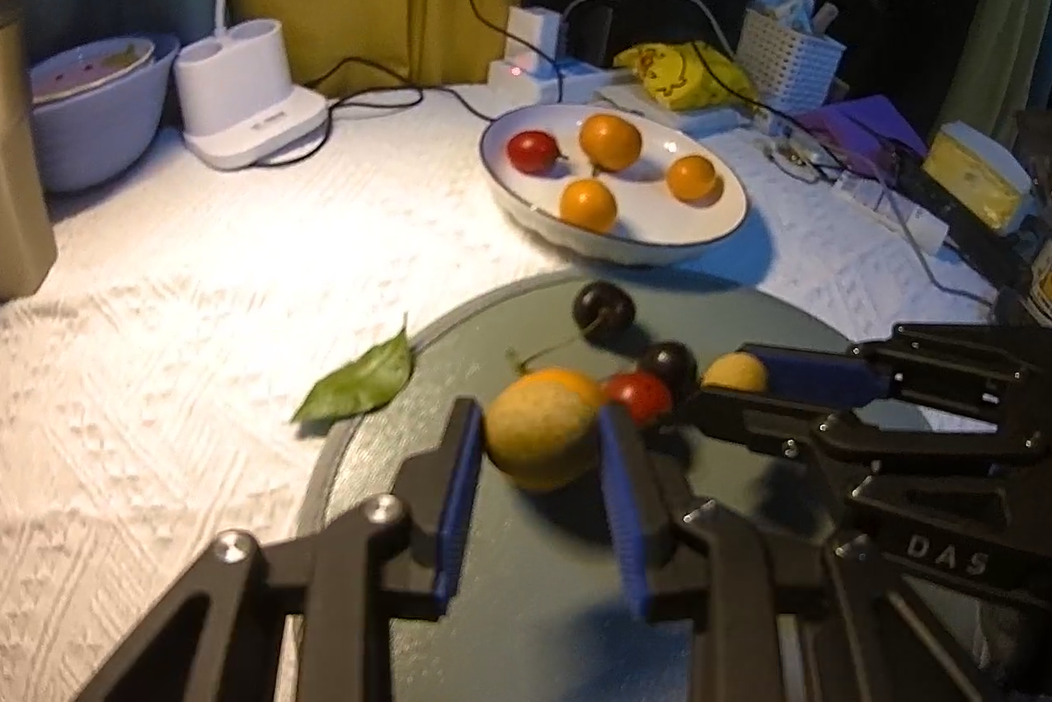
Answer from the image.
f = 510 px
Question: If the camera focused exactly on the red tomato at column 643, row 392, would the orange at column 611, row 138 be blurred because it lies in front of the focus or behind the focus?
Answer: behind the focus

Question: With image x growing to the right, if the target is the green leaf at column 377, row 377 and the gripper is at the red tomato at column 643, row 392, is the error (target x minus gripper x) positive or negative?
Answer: negative

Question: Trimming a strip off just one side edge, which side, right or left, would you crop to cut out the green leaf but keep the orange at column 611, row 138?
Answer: left

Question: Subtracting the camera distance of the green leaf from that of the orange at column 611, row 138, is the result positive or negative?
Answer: positive

